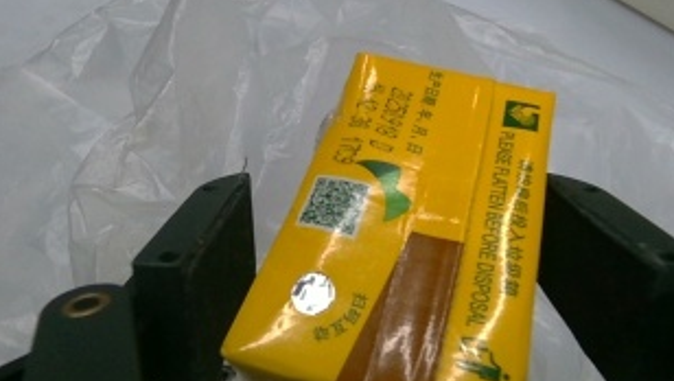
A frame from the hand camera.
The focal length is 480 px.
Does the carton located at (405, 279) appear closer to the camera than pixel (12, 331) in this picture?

yes

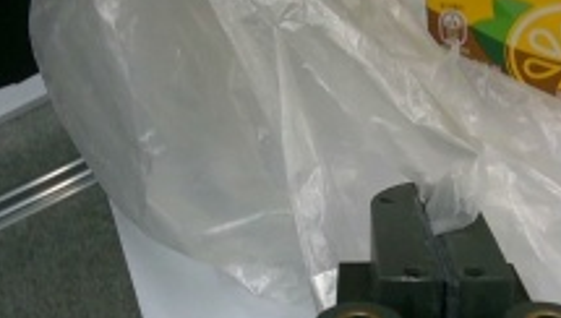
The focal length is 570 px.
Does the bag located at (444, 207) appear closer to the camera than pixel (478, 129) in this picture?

yes

